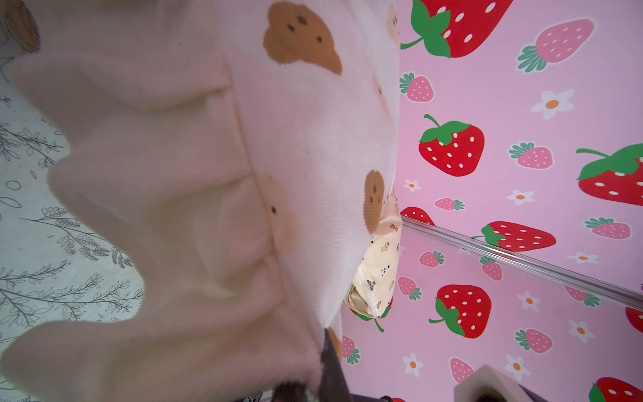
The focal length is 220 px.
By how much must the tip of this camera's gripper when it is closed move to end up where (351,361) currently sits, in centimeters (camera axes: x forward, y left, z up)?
(67.1, -12.4, -44.3)

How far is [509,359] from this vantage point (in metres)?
0.684

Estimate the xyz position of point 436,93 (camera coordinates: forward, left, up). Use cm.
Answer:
(55.0, -29.7, 26.0)

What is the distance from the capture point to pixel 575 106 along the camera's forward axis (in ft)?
1.429

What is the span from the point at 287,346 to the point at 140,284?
9.54 inches

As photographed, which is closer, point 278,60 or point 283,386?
point 283,386

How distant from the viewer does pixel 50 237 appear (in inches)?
6.76

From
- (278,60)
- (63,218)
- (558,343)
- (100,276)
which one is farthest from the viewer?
(558,343)

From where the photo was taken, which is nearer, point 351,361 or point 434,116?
point 434,116

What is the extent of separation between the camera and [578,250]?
2.176ft

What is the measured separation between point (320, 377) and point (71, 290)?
24.6cm

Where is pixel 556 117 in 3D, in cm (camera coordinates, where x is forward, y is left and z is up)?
(46.3, -49.8, 17.3)

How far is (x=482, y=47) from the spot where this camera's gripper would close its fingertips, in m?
0.591

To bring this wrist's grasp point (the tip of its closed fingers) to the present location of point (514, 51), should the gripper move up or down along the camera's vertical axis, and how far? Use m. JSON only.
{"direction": "up", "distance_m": 0.325}

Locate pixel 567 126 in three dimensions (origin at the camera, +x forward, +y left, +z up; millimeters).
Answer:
(465, -523, 156)

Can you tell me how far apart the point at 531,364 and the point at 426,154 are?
2.183ft

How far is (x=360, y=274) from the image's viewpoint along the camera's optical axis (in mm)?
568

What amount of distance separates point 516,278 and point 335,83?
1.019 meters

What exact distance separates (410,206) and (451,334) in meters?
0.437

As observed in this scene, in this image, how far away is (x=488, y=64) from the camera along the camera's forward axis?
457 millimetres

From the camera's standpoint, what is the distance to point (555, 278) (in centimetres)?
75.6

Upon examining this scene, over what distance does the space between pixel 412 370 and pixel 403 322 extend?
5.16 inches

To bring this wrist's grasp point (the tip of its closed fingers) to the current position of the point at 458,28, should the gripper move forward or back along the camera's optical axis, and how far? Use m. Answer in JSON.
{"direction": "forward", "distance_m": 0.346}

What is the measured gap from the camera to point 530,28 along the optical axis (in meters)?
0.392

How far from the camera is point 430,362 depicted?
722 millimetres

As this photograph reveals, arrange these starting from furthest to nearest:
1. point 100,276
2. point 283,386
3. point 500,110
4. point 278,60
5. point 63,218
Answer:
point 500,110 → point 100,276 → point 63,218 → point 278,60 → point 283,386

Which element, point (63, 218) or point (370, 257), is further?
point (370, 257)
